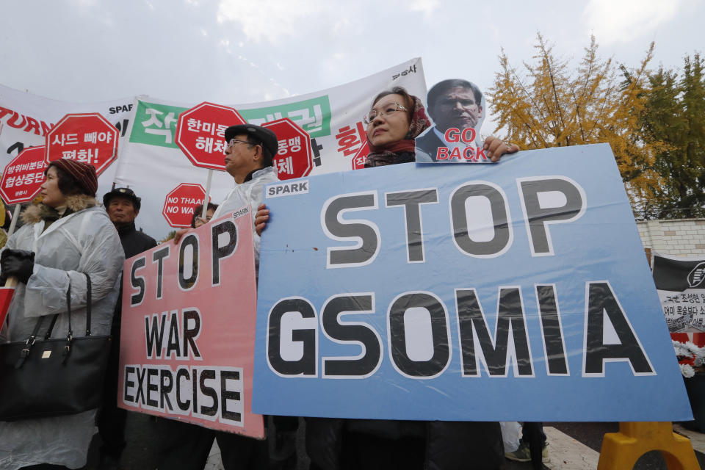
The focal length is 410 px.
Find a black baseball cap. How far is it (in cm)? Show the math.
Position in the image: (255, 134)
Edges: (228, 128), (278, 142)
Size in the image = sqrt((278 - 228)^2 + (142 - 128)^2) = 52 px
Physical size: about 23.1 cm
Distance from the camera = focal length * physical size / size in the image = 410 * 23.1 / 52 = 182.1 cm
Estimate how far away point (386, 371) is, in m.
1.103
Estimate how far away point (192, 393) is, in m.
1.381
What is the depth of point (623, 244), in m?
1.085
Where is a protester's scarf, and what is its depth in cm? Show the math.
Position in the image: (402, 145)
Edges: (374, 166), (425, 109)
Size in the image = sqrt((425 - 374)^2 + (166 - 109)^2) = 76 px
Physical size: about 28.6 cm
Distance from the camera = focal length * physical size / size in the image = 410 * 28.6 / 76 = 154.3 cm
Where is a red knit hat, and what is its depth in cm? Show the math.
Position in the image: (79, 174)
Edges: (58, 159), (97, 187)
Size in the image = sqrt((97 - 58)^2 + (187 - 159)^2) = 48 px
Physical size: about 20.5 cm
Distance from the camera = focal length * physical size / size in the image = 410 * 20.5 / 48 = 175.1 cm
